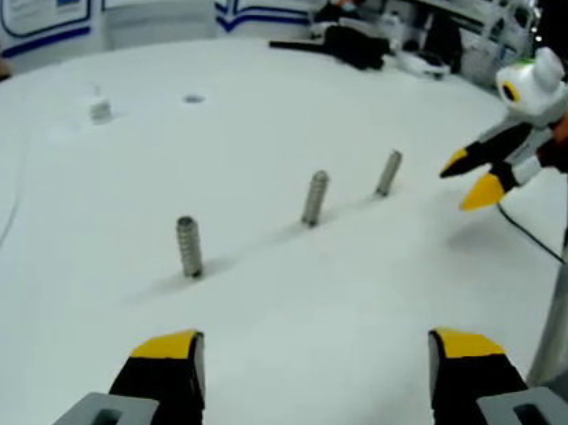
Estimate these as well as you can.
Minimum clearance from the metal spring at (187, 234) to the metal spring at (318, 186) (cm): 10.6 cm
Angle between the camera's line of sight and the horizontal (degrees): 42°
